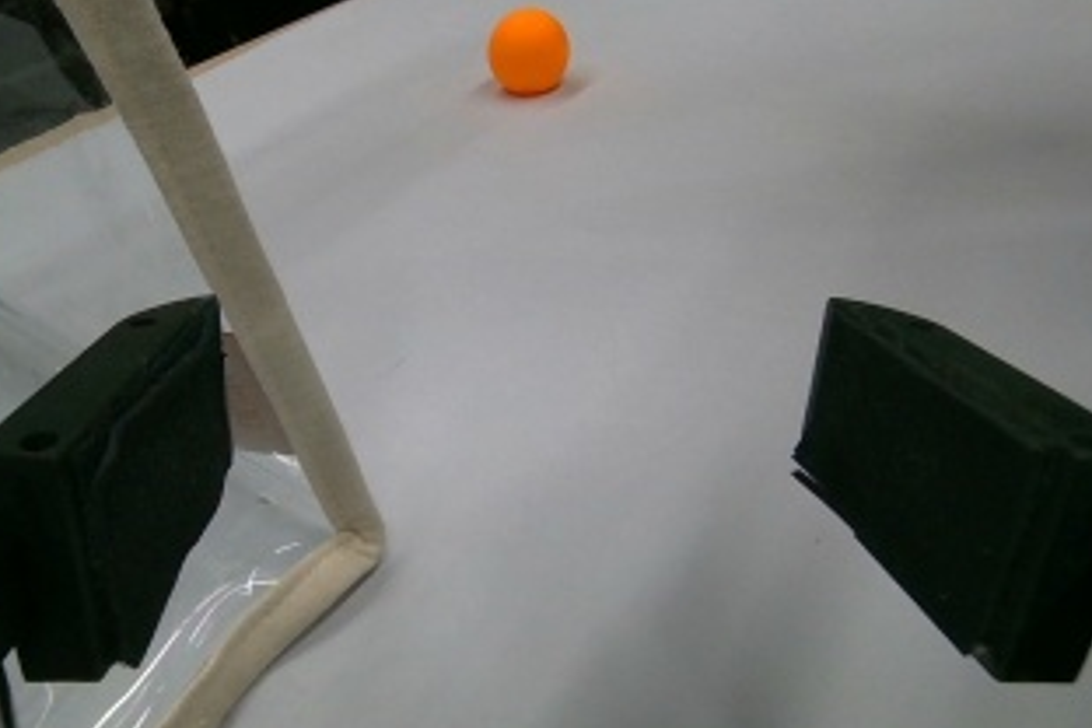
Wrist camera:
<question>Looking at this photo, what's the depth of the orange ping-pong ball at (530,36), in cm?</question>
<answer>About 36 cm from the camera.</answer>
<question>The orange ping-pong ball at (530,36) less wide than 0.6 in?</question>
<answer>nope</answer>
